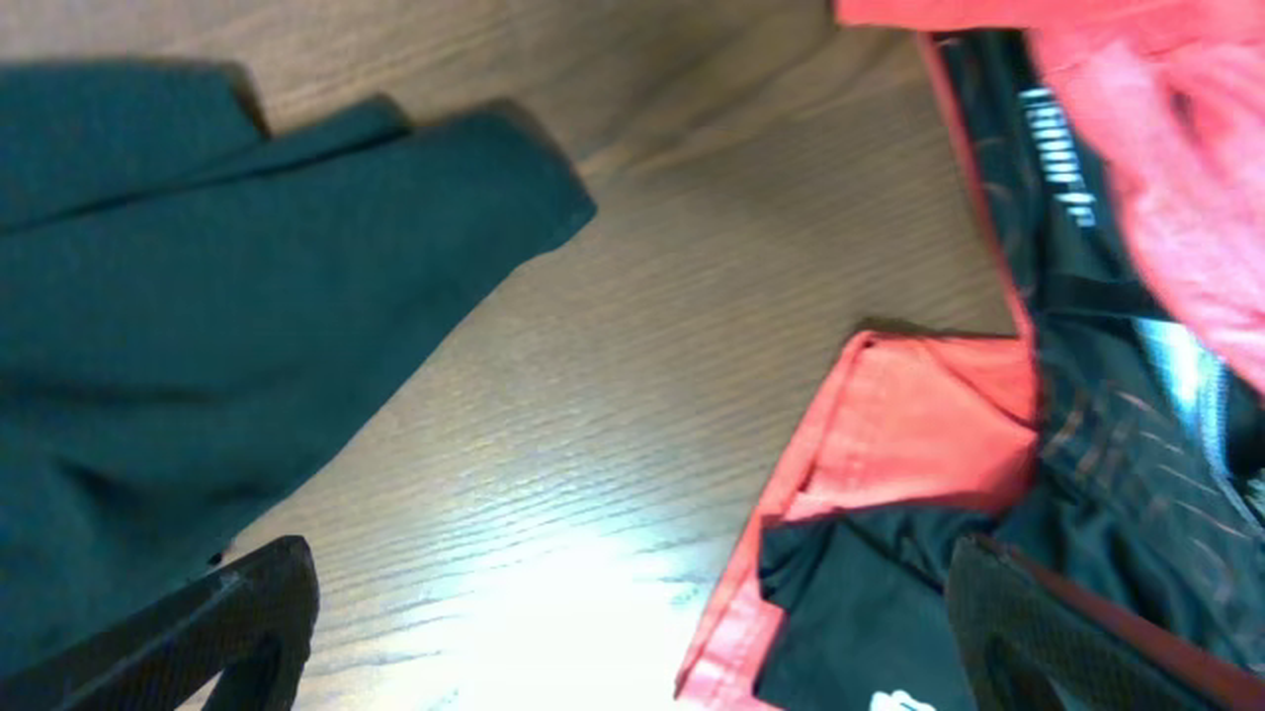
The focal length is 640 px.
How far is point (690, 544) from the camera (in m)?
0.279
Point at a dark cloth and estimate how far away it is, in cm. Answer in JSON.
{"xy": [244, 269], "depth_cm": 28.7}
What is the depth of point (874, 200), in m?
0.276
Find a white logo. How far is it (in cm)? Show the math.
Location: (1056, 145)
Opposite edges: (1035, 89), (1083, 225)
Span in pixels = √((1083 − 1035)² + (225 − 89)²) = 144 px
True span ≈ 5.6 cm
Distance = focal length × true span ÷ span in pixels = 640 × 5.6 ÷ 144 = 24.9 cm
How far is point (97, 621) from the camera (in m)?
0.291
